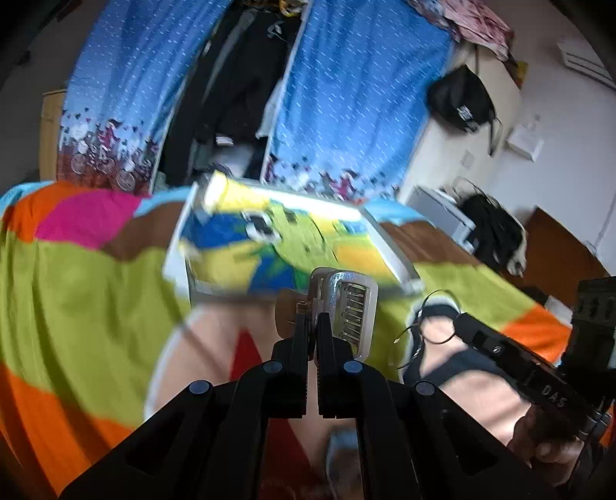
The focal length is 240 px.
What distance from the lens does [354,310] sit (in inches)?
5.41

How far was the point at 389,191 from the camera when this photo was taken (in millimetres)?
1042

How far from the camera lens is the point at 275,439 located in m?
0.200

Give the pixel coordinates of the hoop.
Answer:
(435, 319)

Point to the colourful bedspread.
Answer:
(77,300)

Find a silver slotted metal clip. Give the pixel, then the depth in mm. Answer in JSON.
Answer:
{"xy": [349, 308], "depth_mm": 138}

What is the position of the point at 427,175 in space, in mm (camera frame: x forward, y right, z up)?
(1120, 647, 455)

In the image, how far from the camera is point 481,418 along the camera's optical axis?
0.269 m

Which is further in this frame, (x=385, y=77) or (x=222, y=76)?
(x=385, y=77)

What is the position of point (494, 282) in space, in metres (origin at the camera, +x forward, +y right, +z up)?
(0.572, 0.582, -0.073)

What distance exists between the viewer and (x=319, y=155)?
3.054 ft

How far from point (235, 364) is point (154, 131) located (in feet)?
2.934

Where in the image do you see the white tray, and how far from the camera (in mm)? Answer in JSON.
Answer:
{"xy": [389, 250], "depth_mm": 448}

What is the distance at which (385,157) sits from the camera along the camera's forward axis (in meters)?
0.925

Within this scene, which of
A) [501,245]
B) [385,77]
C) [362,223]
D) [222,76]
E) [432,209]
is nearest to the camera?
[362,223]

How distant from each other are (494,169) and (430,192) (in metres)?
0.691

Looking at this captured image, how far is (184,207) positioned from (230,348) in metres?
0.254

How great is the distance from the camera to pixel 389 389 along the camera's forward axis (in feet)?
0.214

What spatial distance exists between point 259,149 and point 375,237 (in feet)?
2.740

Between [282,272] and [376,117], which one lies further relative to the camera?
[376,117]

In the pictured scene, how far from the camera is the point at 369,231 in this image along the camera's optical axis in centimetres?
50.0
